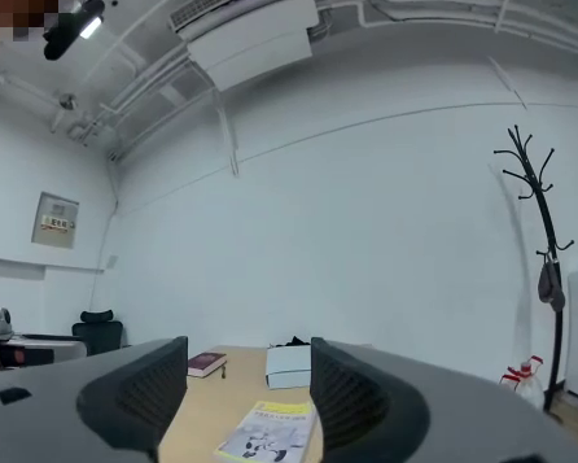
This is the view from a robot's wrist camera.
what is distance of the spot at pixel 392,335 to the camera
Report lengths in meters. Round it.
0.97

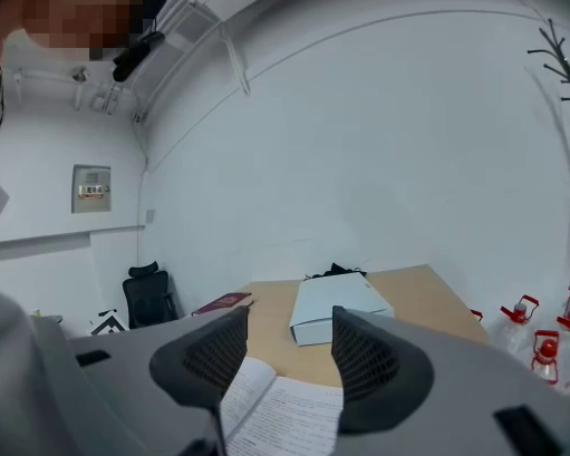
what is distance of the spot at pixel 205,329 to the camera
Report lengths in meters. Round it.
0.07

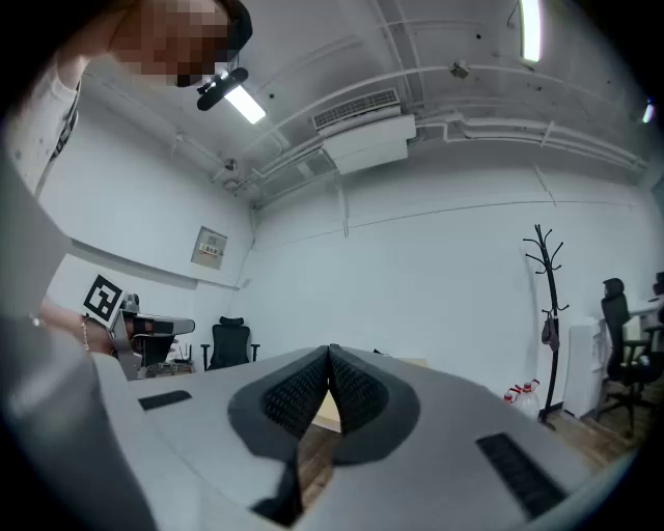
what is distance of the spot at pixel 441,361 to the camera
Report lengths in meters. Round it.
1.02

